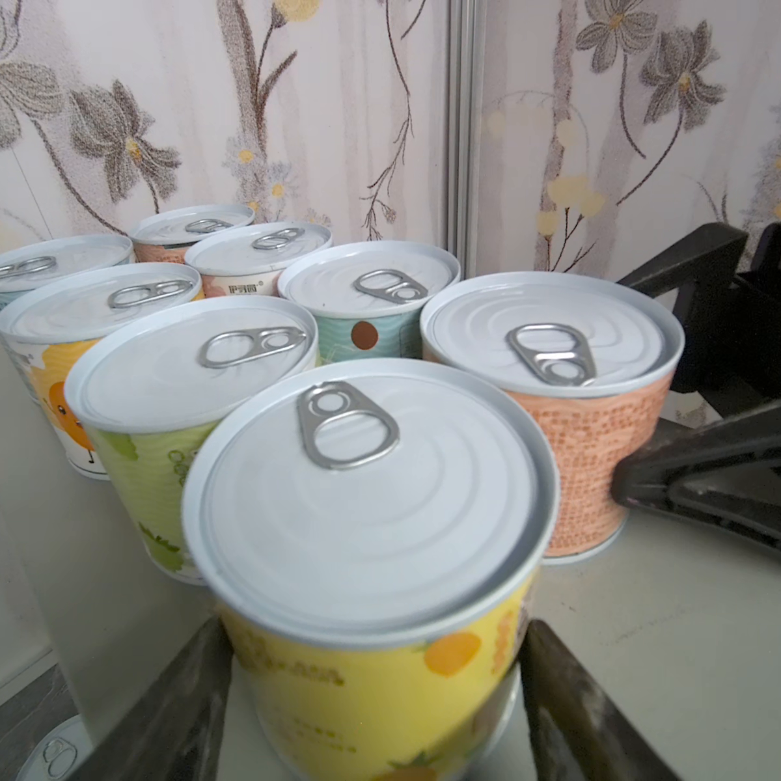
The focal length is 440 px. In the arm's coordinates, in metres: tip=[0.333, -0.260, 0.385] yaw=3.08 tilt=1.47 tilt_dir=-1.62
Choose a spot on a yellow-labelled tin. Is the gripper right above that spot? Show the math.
Yellow-labelled tin: at (366, 506)
Spot straight below the gripper: (372, 637)
Gap right in the picture ≈ 0.002 m
Gap up in the picture ≈ 0.005 m
Picture right, in the arm's axes = (cos(yaw), sin(yaw)) = (cos(3.08), sin(3.08)) = (-0.998, 0.062)
Picture up, in the arm's axes = (-sin(yaw), cos(yaw)) = (-0.062, -0.998)
Move = gap right × picture right + gap up × picture up = 0.002 × (-0.998, 0.062) + 0.005 × (-0.062, -0.998) = (-0.002, -0.005) m
Goal = tip + move = (0.333, -0.260) + (-0.002, -0.005) = (0.331, -0.265) m
Length of the move = √((-0.002)² + (-0.005)²) = 0.005 m
Lined up (within 0.02 m)? 0.005 < 0.02, so yes
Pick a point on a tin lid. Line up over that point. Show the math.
Tin lid: at (54, 752)
Spot straight below the gripper: (372, 637)
Gap right in the picture ≈ -0.286 m
Gap up in the picture ≈ 0.101 m (measured in the arm's xy plane; from this camera angle, the point appears below the landing spot)
Picture right, in the arm's axes = (cos(yaw), sin(yaw)) = (cos(3.08), sin(3.08)) = (-0.998, 0.062)
Picture up, in the arm's axes = (-sin(yaw), cos(yaw)) = (-0.062, -0.998)
Move = gap right × picture right + gap up × picture up = -0.286 × (-0.998, 0.062) + 0.101 × (-0.062, -0.998) = (0.279, -0.119) m
Goal = tip + move = (0.333, -0.260) + (0.279, -0.119) = (0.612, -0.379) m
Length of the move = √(0.279² + (-0.119)²) = 0.303 m
Lined up already (within 0.02 m)? 0.303 ≥ 0.02, so no
